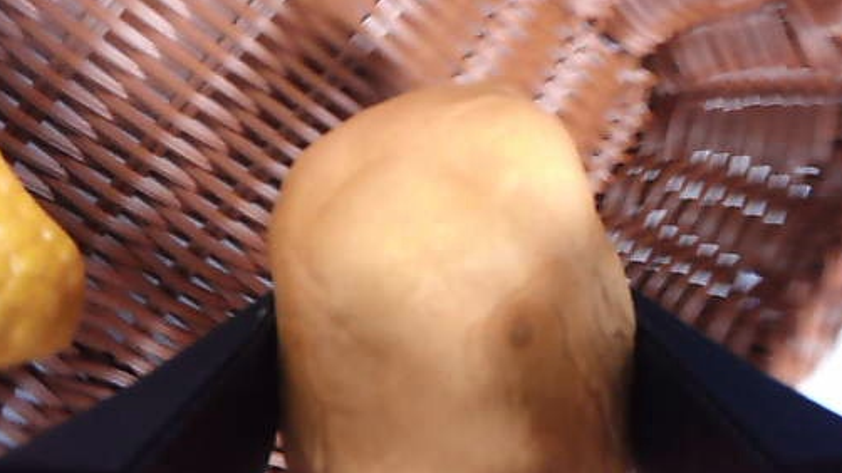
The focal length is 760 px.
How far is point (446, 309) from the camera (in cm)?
10.9
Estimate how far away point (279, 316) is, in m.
0.123
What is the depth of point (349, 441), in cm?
11.3
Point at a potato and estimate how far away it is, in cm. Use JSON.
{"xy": [455, 326], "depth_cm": 10.9}
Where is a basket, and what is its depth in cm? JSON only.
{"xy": [155, 5], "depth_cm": 19.0}
